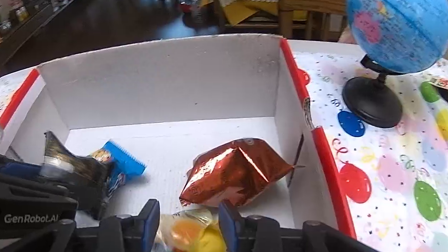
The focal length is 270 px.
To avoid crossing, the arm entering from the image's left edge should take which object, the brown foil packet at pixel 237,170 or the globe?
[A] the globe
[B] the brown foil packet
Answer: [B] the brown foil packet
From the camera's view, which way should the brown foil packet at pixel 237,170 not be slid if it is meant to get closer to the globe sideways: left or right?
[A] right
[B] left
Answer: [B] left
